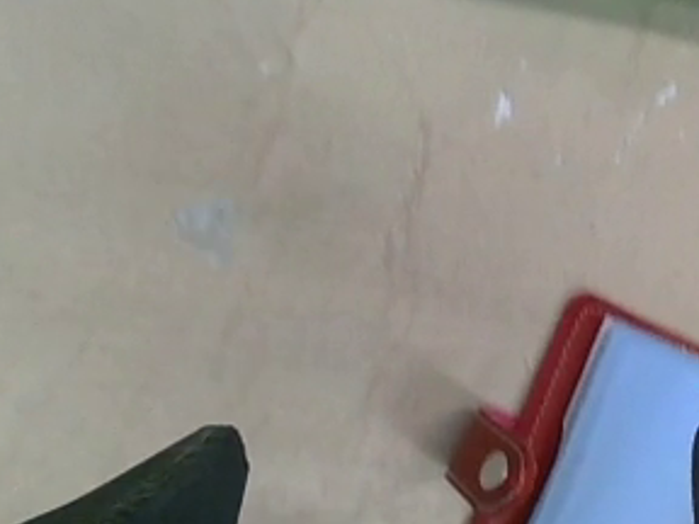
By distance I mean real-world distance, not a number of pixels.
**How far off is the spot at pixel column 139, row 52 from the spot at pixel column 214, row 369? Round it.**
About 8 centimetres.

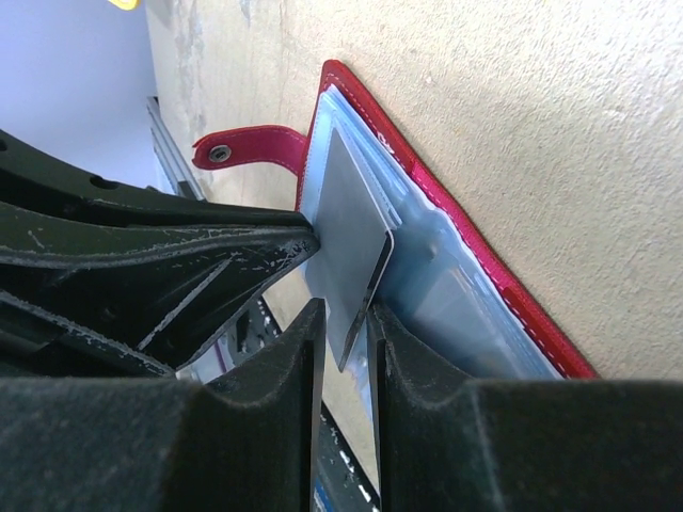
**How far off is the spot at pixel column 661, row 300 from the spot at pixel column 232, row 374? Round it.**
About 8 centimetres.

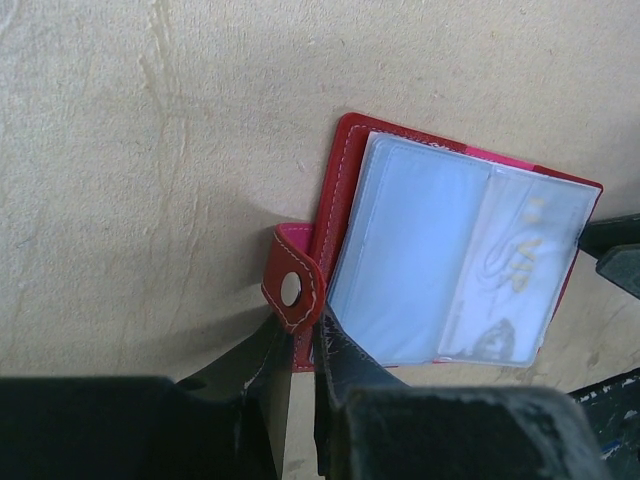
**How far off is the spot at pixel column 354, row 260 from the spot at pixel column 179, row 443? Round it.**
About 12 centimetres.

